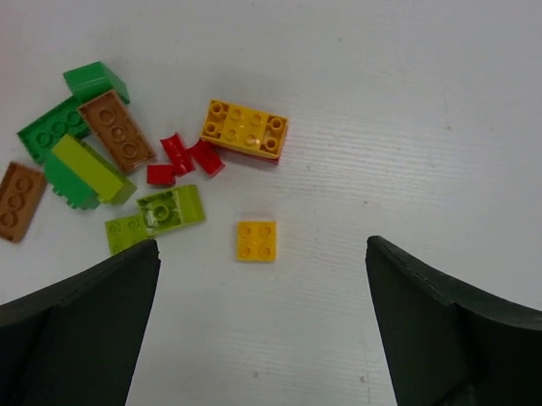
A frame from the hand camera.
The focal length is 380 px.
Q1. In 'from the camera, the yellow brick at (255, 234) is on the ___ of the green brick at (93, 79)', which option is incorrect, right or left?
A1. left

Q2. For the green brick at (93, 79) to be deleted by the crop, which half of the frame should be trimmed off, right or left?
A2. left

